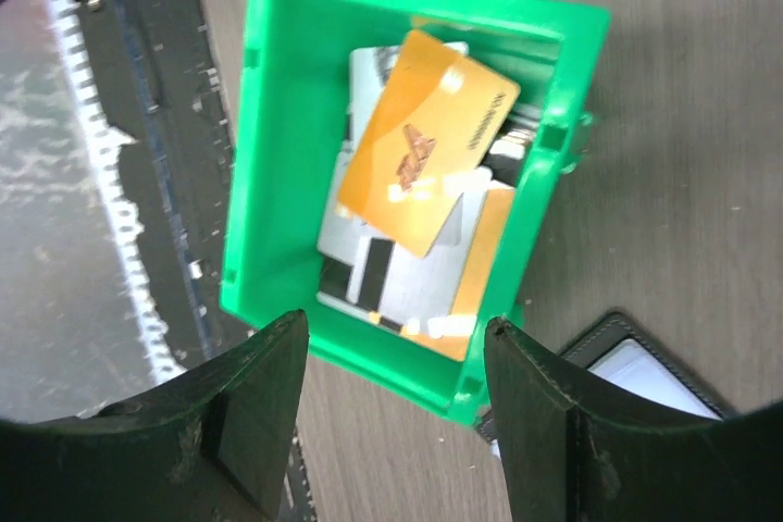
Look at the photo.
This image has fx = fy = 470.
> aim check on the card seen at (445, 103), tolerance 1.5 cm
No.
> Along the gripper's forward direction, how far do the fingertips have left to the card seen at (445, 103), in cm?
9.6 cm forward.
